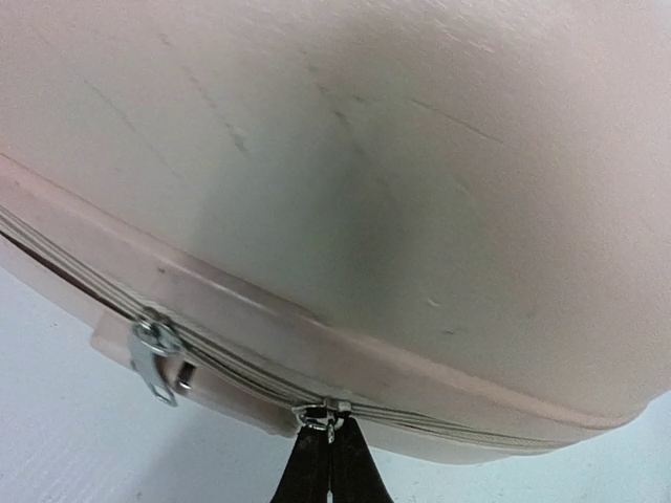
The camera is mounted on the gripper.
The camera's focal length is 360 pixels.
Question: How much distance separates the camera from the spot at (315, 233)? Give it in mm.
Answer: 61 millimetres

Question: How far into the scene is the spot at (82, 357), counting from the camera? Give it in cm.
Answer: 16.6 centimetres

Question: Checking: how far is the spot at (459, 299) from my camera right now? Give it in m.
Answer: 0.063 metres

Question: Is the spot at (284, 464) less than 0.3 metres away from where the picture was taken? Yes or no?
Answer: yes

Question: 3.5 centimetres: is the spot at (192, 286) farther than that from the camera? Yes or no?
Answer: yes

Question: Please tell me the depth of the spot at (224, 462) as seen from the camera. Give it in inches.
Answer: 6.4 inches

